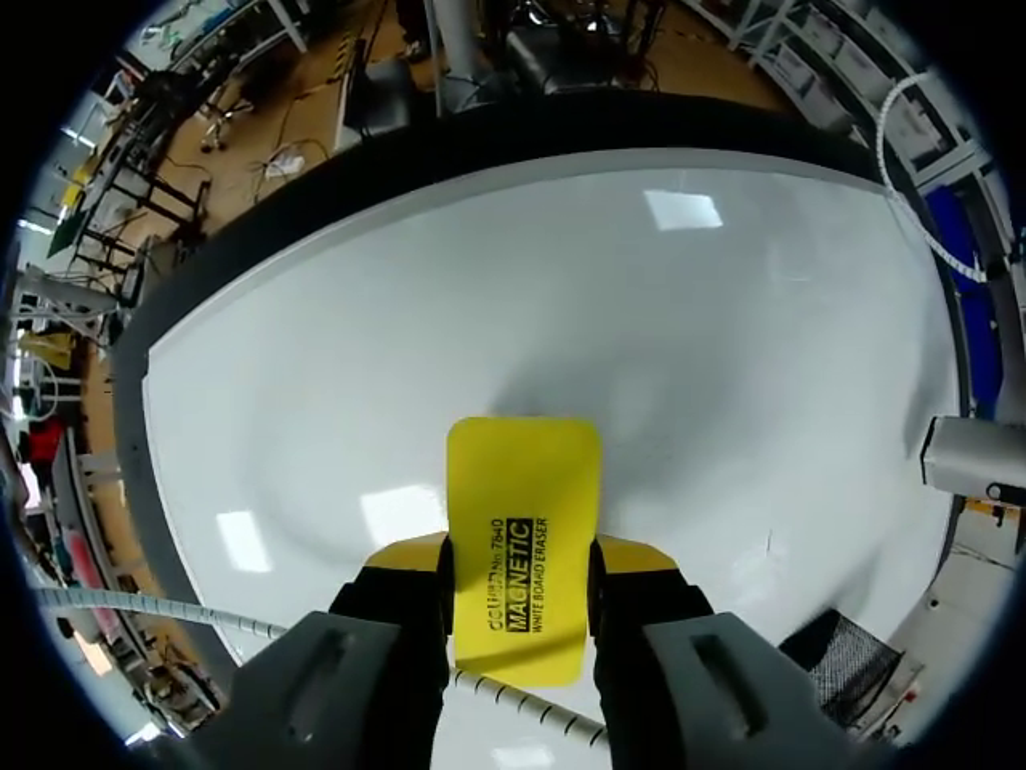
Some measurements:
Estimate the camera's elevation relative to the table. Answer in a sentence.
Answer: It's 0.150 m up.
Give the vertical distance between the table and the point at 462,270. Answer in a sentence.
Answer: Its height is 0.000 m.
